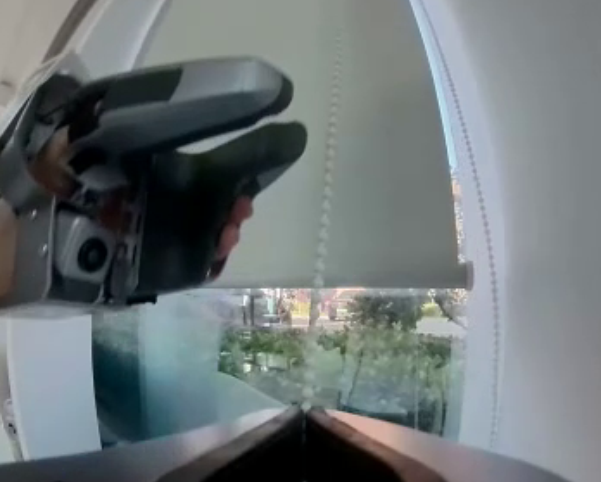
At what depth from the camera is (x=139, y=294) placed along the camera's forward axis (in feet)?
0.43

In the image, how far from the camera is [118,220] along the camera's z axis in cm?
12.8

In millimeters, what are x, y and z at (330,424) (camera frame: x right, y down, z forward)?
(11, 67, 81)

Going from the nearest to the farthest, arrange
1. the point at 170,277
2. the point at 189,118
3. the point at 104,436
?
1. the point at 189,118
2. the point at 170,277
3. the point at 104,436

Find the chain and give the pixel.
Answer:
[327,161]

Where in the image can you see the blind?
(389, 142)

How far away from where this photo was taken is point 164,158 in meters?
0.13

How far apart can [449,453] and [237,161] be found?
0.15 m

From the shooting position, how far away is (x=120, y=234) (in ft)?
0.42

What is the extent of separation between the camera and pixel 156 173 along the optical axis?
126 mm

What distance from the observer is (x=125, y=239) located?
129 millimetres

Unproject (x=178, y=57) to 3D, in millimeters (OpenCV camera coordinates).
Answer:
(-277, -425, 520)

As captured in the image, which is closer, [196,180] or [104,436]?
[196,180]

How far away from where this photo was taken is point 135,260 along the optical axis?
0.13 m

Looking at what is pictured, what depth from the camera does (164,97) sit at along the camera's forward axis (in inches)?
3.37

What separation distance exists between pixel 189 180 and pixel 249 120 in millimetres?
48

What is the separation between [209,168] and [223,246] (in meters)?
0.04
